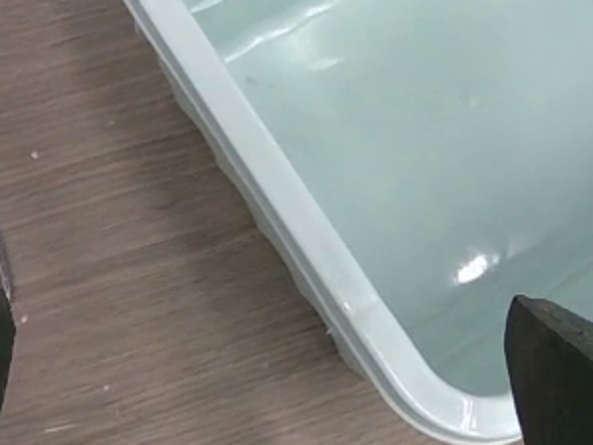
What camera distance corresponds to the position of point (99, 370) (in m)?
0.359

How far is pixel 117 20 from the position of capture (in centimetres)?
39.7

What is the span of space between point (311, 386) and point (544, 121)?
0.169 m

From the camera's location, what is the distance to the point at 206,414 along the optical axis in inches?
14.24

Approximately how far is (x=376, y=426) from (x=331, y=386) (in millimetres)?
26

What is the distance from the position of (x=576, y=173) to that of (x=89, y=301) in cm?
23.3

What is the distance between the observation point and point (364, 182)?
392 mm

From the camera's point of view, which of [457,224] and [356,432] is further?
[457,224]

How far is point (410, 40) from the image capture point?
1.353 ft

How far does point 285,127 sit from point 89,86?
92mm

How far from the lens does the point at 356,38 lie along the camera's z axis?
1.340ft

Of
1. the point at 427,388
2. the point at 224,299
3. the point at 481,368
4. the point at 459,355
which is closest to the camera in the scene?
the point at 427,388

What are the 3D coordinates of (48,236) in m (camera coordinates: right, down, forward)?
(-0.108, 0.006, 0.369)

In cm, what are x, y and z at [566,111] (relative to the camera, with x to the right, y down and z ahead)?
(13.0, -5.4, 41.6)

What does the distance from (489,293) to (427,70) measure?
0.361 feet

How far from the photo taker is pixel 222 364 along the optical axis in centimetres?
36.8

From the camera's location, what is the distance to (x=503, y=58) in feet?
1.369

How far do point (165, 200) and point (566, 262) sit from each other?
0.184m

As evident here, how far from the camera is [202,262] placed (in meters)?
0.377

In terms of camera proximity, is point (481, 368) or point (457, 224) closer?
point (481, 368)

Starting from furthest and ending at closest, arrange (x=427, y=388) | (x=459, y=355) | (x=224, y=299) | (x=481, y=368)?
1. (x=224, y=299)
2. (x=459, y=355)
3. (x=481, y=368)
4. (x=427, y=388)

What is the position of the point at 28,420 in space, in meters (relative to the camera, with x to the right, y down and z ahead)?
(-0.111, 0.082, 0.350)
